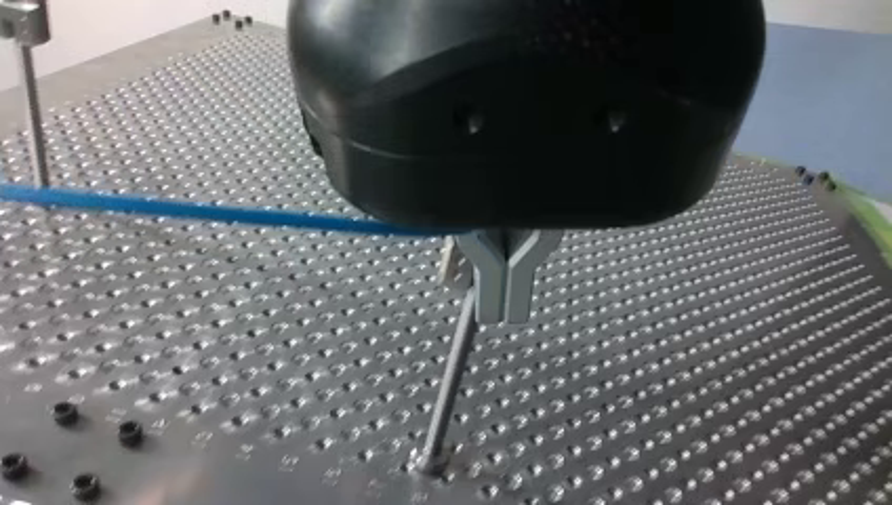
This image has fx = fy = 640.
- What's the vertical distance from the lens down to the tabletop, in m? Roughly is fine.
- 0.24 m.
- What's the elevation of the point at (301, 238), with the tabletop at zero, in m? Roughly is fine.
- 0.00 m.
